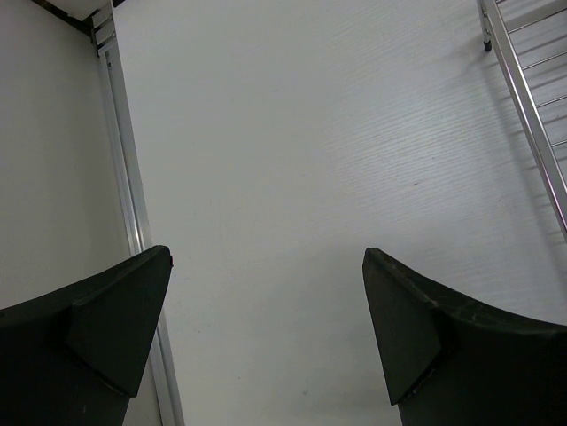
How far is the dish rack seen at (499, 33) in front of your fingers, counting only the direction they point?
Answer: About 124 millimeters
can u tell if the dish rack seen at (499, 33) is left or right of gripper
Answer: Right
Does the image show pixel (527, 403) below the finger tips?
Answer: Yes
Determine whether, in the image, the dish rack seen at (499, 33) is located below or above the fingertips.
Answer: Above
